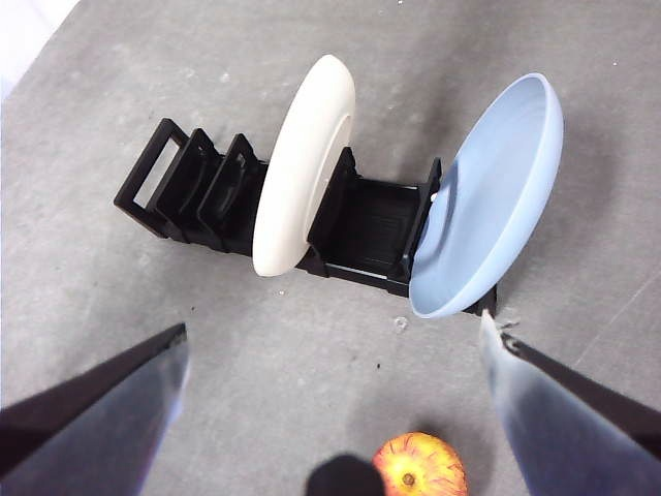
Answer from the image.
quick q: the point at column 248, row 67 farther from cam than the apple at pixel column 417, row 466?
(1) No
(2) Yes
2
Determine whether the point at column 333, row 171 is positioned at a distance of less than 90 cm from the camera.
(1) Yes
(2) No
1
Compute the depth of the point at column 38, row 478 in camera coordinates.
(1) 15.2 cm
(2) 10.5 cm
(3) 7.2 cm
3
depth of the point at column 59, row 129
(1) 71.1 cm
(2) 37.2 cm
1
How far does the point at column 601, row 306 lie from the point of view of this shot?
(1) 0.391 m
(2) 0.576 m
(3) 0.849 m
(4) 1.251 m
1
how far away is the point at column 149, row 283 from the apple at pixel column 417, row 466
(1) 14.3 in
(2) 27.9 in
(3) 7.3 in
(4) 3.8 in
1
